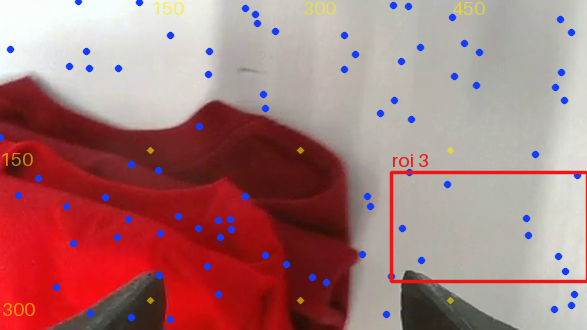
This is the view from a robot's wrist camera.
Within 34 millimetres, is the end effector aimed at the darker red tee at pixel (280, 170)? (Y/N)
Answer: Y
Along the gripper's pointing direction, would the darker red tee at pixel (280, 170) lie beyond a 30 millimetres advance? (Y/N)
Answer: Y
